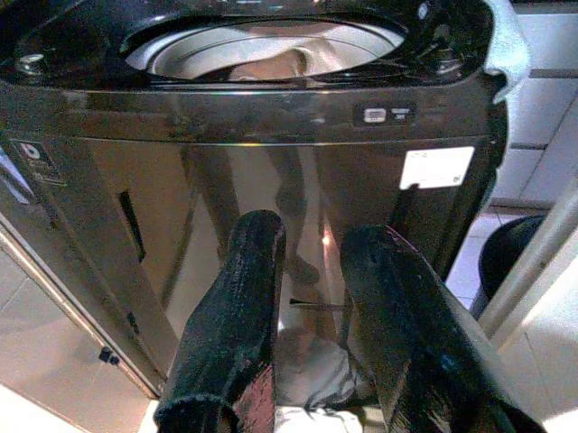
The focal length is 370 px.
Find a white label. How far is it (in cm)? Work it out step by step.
Position in the image: (437, 167)
Endpoints: (402, 170), (467, 166)
Size in pixels = √((467 − 402)² + (170 − 166)²) = 65 px
True size ≈ 5.6 cm
Distance = focal length × true size ÷ size in pixels = 370 × 5.6 ÷ 65 = 31.9 cm
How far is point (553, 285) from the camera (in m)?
0.303
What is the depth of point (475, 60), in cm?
28.9
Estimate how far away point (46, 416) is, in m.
0.528
